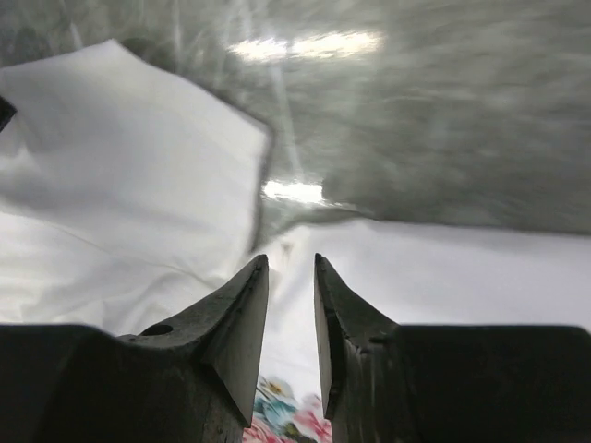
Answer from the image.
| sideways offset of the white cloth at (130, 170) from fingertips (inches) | left 3.7 |
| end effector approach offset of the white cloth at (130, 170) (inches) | 2.8 |
